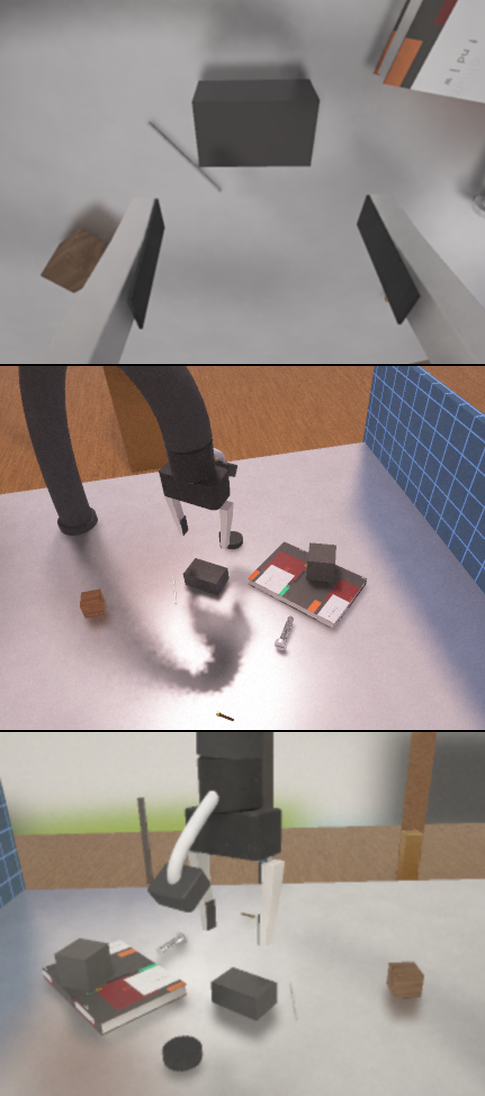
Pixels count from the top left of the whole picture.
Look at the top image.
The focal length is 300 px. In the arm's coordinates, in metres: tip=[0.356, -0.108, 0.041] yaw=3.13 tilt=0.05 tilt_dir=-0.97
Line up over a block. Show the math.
Block: pixel (255, 122)
Spot straight below the gripper: (255, 119)
Offset right in the image ≈ -0.001 m
Offset up in the image ≈ -0.002 m
Image right, in the arm's axes = (cos(yaw), sin(yaw)) = (cos(3.13), sin(3.13)) = (-1.000, 0.012)
Image up, in the arm's axes = (-sin(yaw), cos(yaw)) = (-0.012, -1.000)
Move = offset right × image right + offset up × image up = -0.001 × (-1.000, 0.012) + (-0.002) × (-0.012, -1.000) = (0.001, 0.002) m
Target = tip + move = (0.356, -0.108) + (0.001, 0.002) = (0.357, -0.106) m
Length of the move = √(0.001² + 0.002²) = 0.002 m
Already lined up (within 0.02 m)? 0.002 < 0.02, so yes
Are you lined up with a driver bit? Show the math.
Driver bit: pixel (183, 156)
Spot straight below the gripper: (255, 119)
Offset right in the image ≈ -0.053 m
Offset up in the image ≈ -0.050 m
Image right, in the arm's axes = (cos(yaw), sin(yaw)) = (cos(3.13), sin(3.13)) = (-1.000, 0.012)
Image up, in the arm's axes = (-sin(yaw), cos(yaw)) = (-0.012, -1.000)
Move = offset right × image right + offset up × image up = -0.053 × (-1.000, 0.012) + (-0.050) × (-0.012, -1.000) = (0.054, 0.049) m
Target = tip + move = (0.356, -0.108) + (0.054, 0.049) = (0.410, -0.059) m
Length of the move = √(0.054² + 0.049²) = 0.073 m
Lined up (within 0.02 m)? 0.073 ≥ 0.02, so no
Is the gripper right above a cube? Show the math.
Cube: pixel (74, 261)
Spot straight below the gripper: (255, 119)
Offset right in the image ≈ -0.155 m
Offset up in the image ≈ -0.144 m
Image right, in the arm's axes = (cos(yaw), sin(yaw)) = (cos(3.13), sin(3.13)) = (-1.000, 0.012)
Image up, in the arm's axes = (-sin(yaw), cos(yaw)) = (-0.012, -1.000)
Move = offset right × image right + offset up × image up = -0.155 × (-1.000, 0.012) + (-0.144) × (-0.012, -1.000) = (0.157, 0.142) m
Target = tip + move = (0.356, -0.108) + (0.157, 0.142) = (0.513, 0.034) m
Length of the move = √(0.157² + 0.142²) = 0.212 m
Lined up (within 0.02 m)? 0.212 ≥ 0.02, so no
